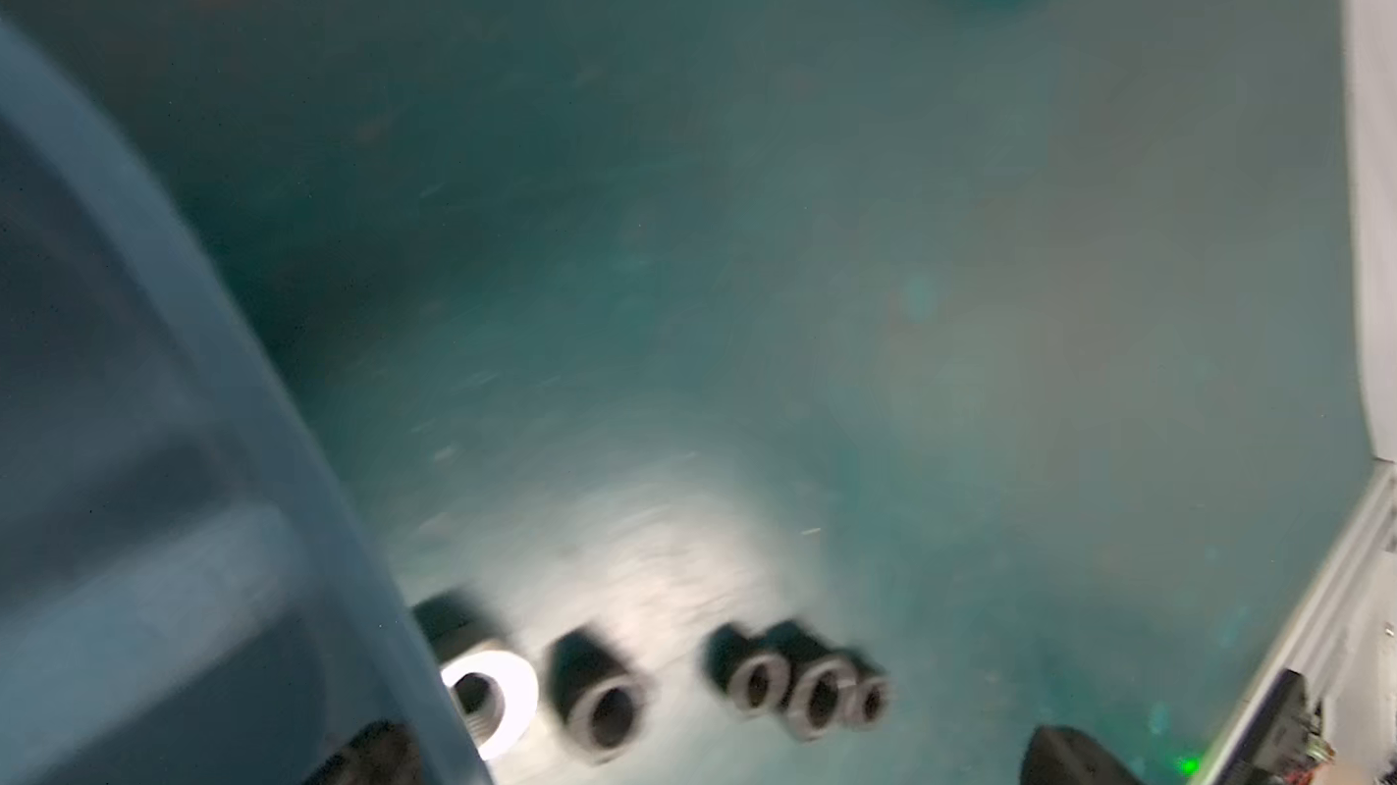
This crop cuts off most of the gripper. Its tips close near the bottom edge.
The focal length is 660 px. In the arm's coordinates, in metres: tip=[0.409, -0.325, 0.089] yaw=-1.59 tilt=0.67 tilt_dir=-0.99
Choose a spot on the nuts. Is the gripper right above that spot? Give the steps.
Nuts: pixel (597, 708)
Going straight down, the gripper lands at: (556, 590)
Error right in the image ≈ 0.009 m
Error up in the image ≈ -0.029 m
Image right, in the arm's axes = (cos(yaw), sin(yaw)) = (cos(-1.59), sin(-1.59)) = (-0.019, -1.000)
Image up, in the arm's axes = (-sin(yaw), cos(yaw)) = (1.000, -0.019)
Move = error right × image right + error up × image up = 0.009 × (-0.019, -1.000) + (-0.029) × (1.000, -0.019) = (-0.029, -0.008) m
Target = tip + move = (0.409, -0.325) + (-0.029, -0.008) = (0.380, -0.333) m
Distance to move = √((-0.029)² + (-0.008)²) = 0.030 m
Lined up (within 0.02 m)? 0.030 ≥ 0.02, so no
